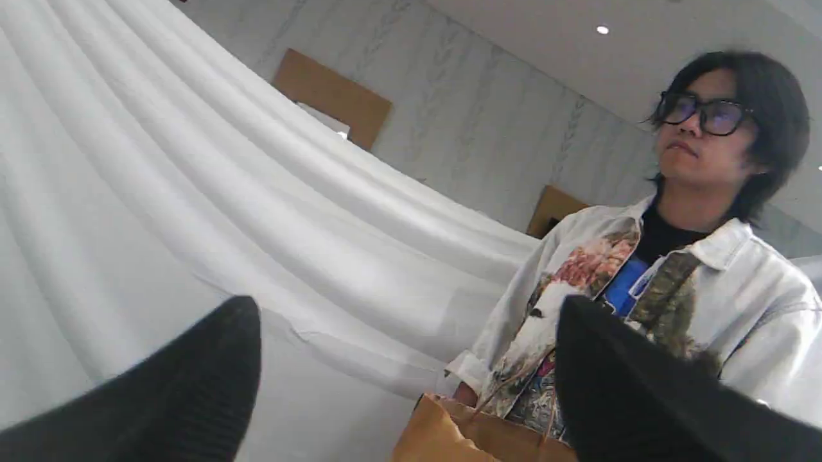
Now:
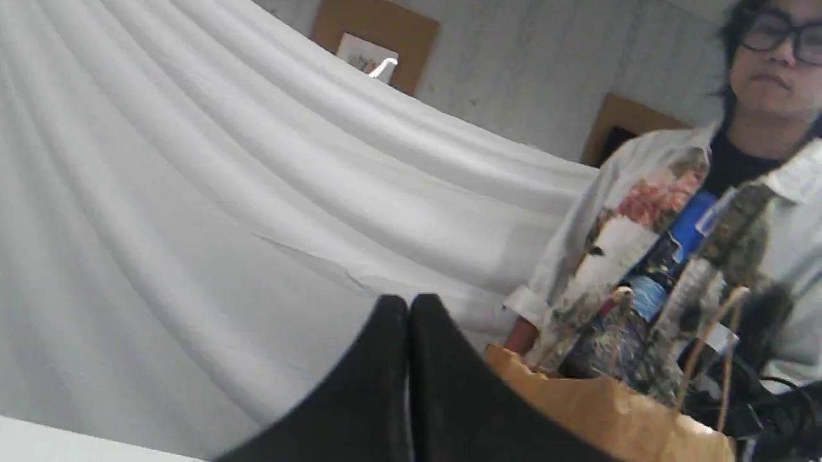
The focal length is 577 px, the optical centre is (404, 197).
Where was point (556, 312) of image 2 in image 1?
[496, 373]
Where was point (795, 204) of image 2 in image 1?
[718, 271]
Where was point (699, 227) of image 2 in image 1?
[631, 291]
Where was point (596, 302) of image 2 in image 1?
[534, 363]
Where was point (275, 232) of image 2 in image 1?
[218, 279]
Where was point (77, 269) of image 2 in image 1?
out of view
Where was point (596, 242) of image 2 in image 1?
[536, 305]
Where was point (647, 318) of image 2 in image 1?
hidden
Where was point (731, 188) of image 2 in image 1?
[660, 257]
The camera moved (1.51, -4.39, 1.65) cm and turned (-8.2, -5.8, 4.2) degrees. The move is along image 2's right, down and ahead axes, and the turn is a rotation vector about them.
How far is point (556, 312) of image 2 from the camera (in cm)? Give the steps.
Match in image 1: (496, 373)
Lens distortion: small
Corrected for the turn = (496, 373) rotated by (8.2, 5.8, -4.2) degrees = (563, 280)
Shift in y = 280 - 312 = -32 px
Pixels from centre = 280 - 197 = 83 px
Depth = (focal length * move down - pixels from centre * move ahead) / shift = (577 * (-4.39) - 83 * 1.65) / (-32) = (-2533.03 - 136.95) / (-32) = -2669.98 / (-32) = 83.4 cm
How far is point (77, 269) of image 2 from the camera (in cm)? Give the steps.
Match in image 1: out of view, so can't triangulate
Depth: about 84.7 cm
